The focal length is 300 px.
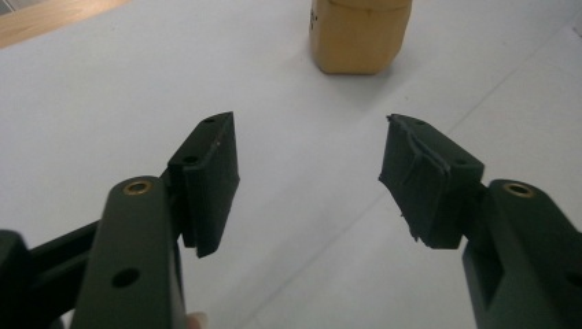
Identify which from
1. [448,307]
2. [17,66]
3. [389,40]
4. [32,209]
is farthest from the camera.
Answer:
[17,66]

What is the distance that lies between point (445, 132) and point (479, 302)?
163 millimetres

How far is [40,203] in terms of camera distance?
17.4 centimetres

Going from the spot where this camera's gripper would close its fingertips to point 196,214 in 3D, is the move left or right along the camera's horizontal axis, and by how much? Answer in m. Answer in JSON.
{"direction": "left", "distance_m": 0.031}

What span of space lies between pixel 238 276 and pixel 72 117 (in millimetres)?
168

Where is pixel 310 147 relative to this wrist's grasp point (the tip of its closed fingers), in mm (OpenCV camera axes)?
(8, -7, 92)

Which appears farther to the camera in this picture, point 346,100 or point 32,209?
point 346,100

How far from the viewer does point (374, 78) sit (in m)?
0.237

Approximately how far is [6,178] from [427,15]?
0.360 metres

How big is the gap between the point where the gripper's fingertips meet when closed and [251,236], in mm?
78

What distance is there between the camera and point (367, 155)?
0.197 metres

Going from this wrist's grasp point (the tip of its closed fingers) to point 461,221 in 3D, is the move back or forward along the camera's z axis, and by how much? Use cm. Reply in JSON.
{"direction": "back", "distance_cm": 2.4}

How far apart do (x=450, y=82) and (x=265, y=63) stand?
0.150 m

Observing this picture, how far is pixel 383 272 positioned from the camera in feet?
0.515

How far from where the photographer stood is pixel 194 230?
0.280 ft

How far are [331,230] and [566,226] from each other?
113 mm

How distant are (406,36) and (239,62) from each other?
0.499 feet

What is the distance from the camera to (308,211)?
17.5 centimetres

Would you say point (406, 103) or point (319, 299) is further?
point (406, 103)

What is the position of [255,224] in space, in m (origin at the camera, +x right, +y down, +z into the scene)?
(-0.020, 0.034, 0.170)

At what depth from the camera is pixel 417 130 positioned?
0.321 feet

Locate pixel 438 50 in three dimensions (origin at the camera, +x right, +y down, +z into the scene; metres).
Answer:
(0.128, -0.100, 0.258)

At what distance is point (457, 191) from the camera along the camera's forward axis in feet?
0.264

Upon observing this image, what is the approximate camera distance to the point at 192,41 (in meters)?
0.259

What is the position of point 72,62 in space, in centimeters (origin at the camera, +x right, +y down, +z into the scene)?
(-18.0, -8.4, 24.3)

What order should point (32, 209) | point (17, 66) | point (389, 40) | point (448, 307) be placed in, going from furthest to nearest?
point (17, 66)
point (389, 40)
point (32, 209)
point (448, 307)
